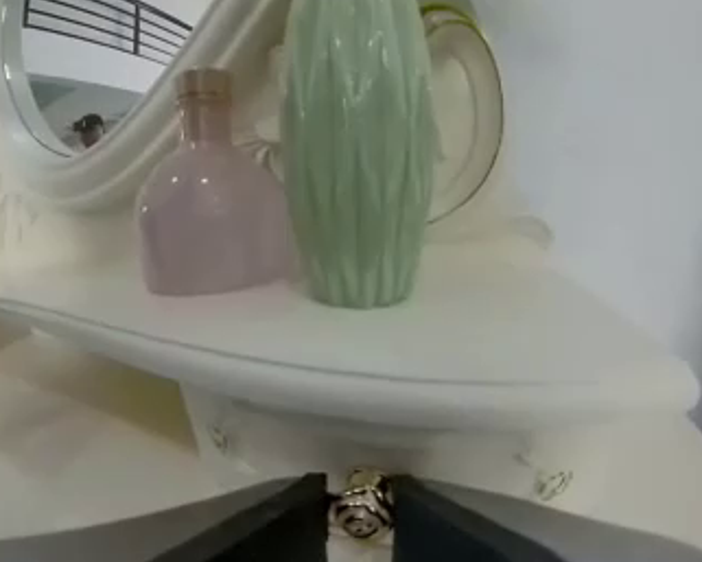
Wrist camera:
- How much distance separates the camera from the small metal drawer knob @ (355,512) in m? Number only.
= 0.091
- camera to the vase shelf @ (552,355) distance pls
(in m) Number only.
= 0.083
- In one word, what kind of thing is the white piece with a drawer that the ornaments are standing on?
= dresser
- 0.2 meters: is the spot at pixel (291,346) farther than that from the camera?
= No
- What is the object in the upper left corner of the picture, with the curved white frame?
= a mirror
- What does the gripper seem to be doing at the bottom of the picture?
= grasping a drawer knob
